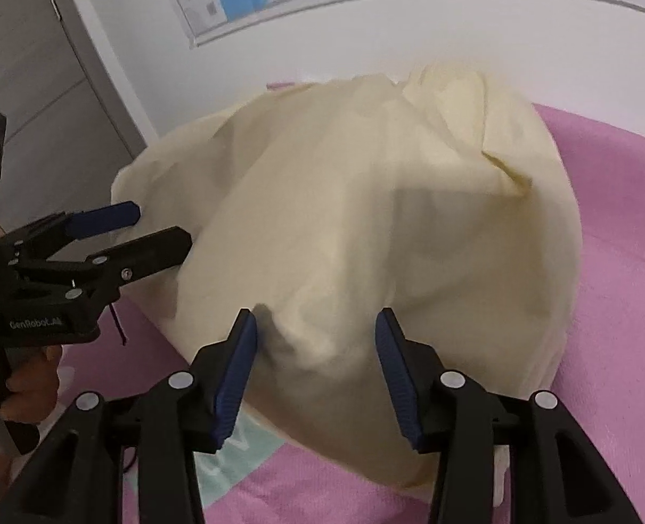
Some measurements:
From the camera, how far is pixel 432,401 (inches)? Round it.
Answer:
3 inches
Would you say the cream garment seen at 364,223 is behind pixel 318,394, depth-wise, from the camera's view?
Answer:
Yes
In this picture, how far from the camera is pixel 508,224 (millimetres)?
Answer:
139 millimetres
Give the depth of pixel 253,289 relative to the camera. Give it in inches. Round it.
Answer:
5 inches
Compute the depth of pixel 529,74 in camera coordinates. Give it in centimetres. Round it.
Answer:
19 centimetres
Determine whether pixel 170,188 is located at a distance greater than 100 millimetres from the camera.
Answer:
Yes
